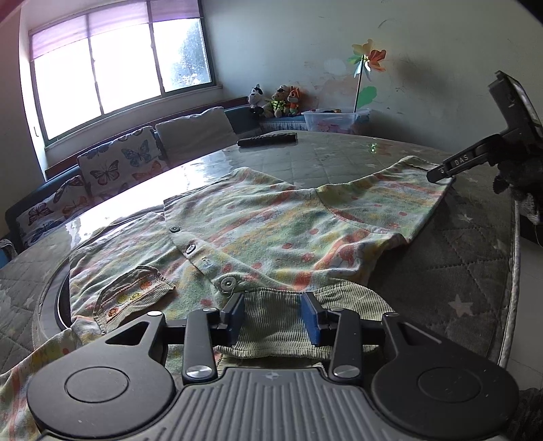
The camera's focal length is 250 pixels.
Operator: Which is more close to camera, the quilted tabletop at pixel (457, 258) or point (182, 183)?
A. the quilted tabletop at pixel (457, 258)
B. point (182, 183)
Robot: A
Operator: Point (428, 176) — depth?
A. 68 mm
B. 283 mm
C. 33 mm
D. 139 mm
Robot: B
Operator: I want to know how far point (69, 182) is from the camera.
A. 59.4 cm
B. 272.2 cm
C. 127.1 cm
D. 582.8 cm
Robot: C
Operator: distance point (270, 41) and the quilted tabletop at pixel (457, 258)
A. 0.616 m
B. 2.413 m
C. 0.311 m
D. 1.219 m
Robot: B
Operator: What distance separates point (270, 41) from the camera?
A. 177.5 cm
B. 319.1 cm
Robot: A
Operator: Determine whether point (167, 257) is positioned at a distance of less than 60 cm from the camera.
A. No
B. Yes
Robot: B
